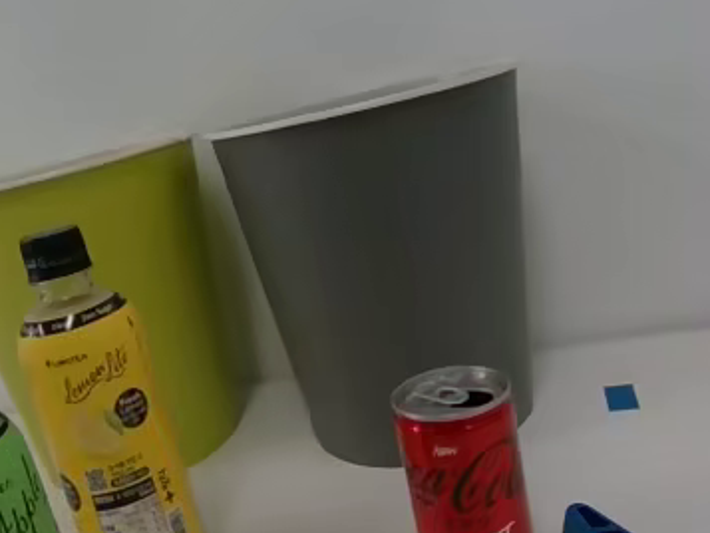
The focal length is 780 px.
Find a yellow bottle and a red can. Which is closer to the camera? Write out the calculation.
Yellow bottle: at (88, 372), depth ~ 37.1 cm
Red can: at (458, 442), depth ~ 32.9 cm
Depths: 32.9 < 37.1
Answer: red can
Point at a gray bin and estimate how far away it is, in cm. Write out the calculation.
Position in the image: (372, 243)
Edges: (273, 306), (522, 243)
Apparent size = sqrt((522 - 273)**2 + (306 - 243)**2) = 257 px
True size ~ 16.3 cm
Depth = focal length * true size / apparent size = 780 * 16.3 / 257 = 49.5 cm
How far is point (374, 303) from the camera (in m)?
0.466
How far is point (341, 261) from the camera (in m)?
0.459
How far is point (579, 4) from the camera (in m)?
0.548
